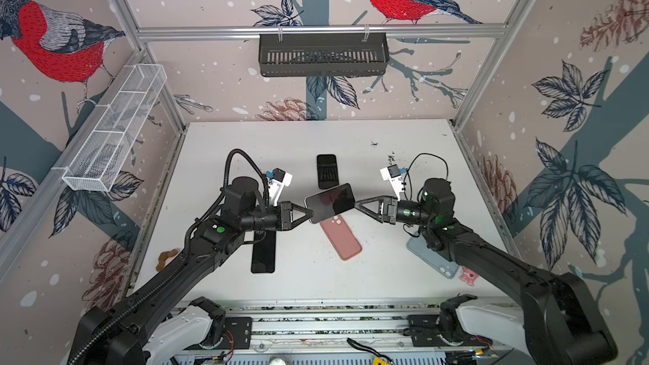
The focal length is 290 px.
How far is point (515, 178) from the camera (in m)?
0.947
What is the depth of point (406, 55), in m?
1.037
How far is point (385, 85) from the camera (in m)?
1.147
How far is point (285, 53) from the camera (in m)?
0.959
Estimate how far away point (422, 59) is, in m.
1.057
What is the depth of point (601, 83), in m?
0.636
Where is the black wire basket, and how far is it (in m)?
(281, 53), 0.958 m
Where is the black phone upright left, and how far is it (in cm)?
(266, 265), 85.7 cm
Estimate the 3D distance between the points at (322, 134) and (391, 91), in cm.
32.8
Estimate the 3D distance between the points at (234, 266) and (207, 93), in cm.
66.9
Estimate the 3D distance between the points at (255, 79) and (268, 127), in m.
0.231
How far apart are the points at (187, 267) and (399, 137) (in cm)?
94.2
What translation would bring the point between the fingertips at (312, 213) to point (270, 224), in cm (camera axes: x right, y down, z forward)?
-9.6, 0.8, -7.2
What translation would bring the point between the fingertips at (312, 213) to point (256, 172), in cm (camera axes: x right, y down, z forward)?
-13.8, -10.6, -2.3
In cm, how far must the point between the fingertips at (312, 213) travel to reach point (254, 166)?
18.7
